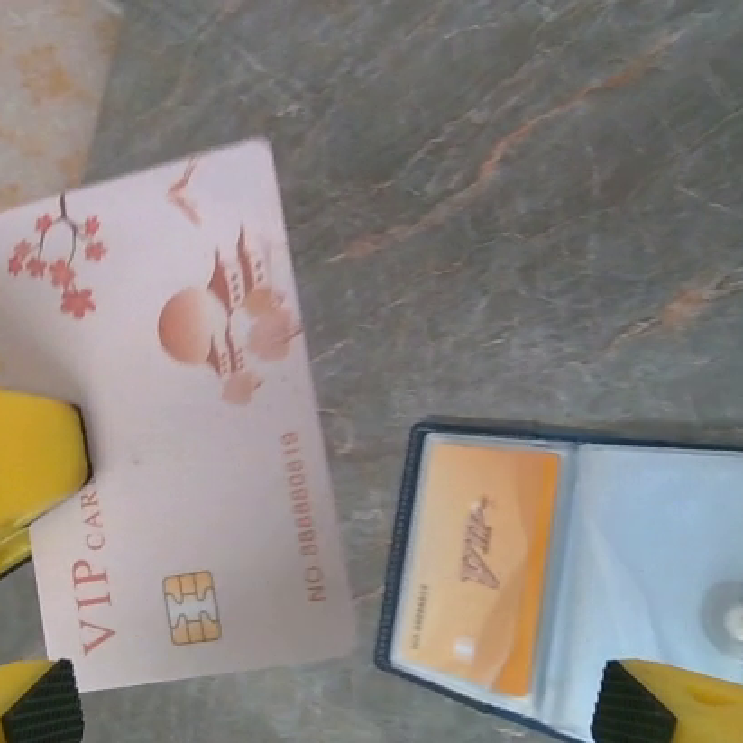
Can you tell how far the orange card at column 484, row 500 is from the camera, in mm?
264 millimetres

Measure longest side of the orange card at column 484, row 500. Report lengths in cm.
9 centimetres

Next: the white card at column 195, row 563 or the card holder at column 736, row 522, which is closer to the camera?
the white card

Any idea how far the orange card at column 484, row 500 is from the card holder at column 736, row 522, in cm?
9 centimetres

